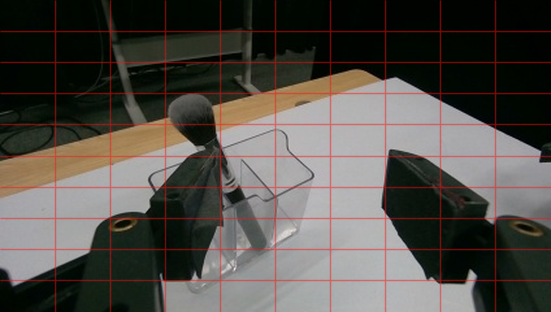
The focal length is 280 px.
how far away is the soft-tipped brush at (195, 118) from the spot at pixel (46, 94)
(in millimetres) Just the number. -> 1570
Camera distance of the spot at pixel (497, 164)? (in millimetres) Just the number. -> 433
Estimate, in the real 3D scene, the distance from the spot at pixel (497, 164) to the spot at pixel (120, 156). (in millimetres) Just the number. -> 565
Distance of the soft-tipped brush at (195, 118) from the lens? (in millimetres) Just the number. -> 202
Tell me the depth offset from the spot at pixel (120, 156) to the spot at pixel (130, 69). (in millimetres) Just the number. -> 1471
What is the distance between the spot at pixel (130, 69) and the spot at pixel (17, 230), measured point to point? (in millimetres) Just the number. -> 1860
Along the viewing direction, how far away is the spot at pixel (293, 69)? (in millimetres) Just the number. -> 2241
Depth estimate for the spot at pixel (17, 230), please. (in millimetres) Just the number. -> 281
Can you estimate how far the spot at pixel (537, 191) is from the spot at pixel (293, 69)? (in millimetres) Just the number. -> 2003
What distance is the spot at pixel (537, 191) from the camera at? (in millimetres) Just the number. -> 394
